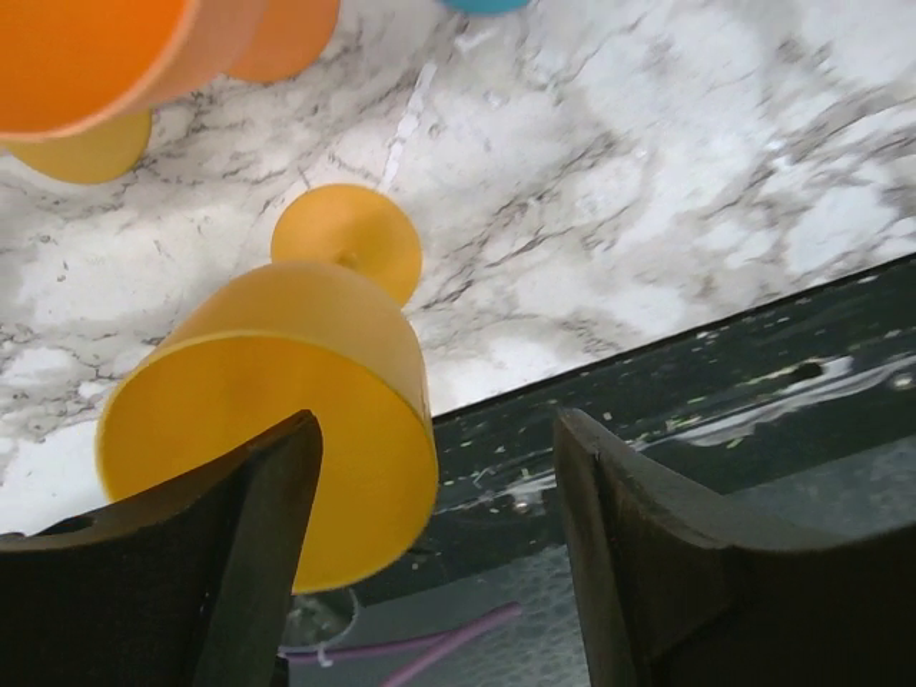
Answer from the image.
Prompt: Horizontally speaking, is the orange disc seen at <345, 225> right of the tool tip?
Response: No

Prompt: How much more must the gripper move forward for its fingers to be level with the orange disc seen at <345, 225> (mm)? Number only.
Response: 141

